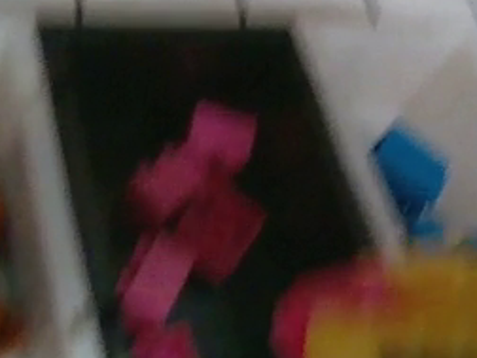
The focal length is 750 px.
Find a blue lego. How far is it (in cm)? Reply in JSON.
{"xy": [409, 171], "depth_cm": 40.0}
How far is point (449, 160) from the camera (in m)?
0.425
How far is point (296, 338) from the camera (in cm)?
22.1
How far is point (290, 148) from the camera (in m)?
0.339
